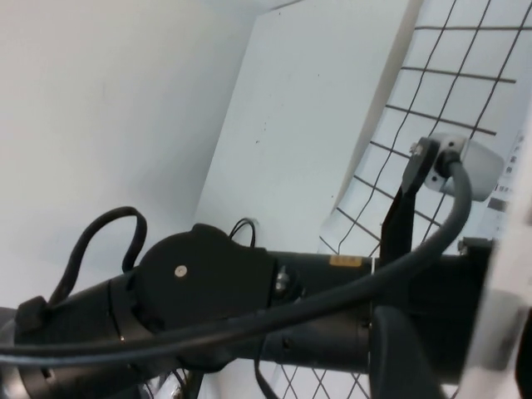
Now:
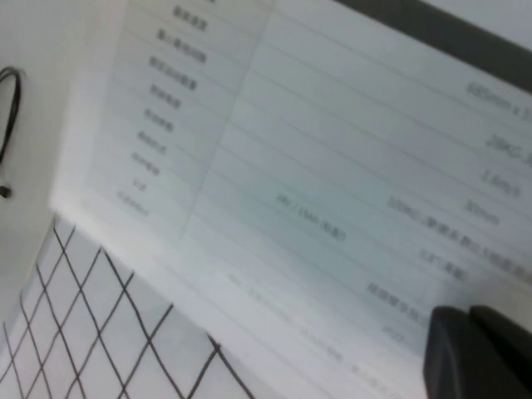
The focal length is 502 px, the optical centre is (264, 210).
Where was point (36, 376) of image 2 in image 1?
out of view
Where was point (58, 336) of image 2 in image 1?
out of view
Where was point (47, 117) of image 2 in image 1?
hidden
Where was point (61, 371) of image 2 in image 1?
out of view
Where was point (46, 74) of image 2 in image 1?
[276, 220]
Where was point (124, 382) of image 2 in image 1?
out of view
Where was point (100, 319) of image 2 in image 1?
out of view
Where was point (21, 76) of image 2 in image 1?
[255, 221]
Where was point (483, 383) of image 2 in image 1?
on the gripper
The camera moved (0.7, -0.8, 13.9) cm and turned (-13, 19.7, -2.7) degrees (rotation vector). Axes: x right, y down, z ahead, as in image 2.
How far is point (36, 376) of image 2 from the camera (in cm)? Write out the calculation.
Match in image 1: out of view, so can't triangulate
Estimated depth: about 42.9 cm
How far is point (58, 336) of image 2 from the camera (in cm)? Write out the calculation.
Match in image 1: out of view, so can't triangulate
Estimated depth: about 41.2 cm
